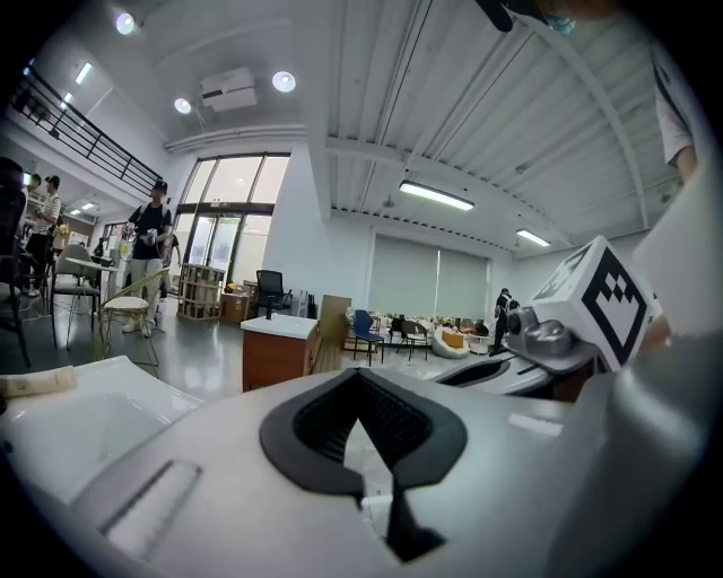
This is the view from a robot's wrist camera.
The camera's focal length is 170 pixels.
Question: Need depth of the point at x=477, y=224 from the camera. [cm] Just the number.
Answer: 323.2

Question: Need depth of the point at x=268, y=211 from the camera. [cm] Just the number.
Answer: 373.3

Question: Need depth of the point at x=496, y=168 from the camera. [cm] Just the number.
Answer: 162.2

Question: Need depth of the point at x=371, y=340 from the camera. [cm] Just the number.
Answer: 260.1

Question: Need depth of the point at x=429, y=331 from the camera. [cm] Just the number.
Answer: 377.8

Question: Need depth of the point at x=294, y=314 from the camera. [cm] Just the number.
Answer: 295.5

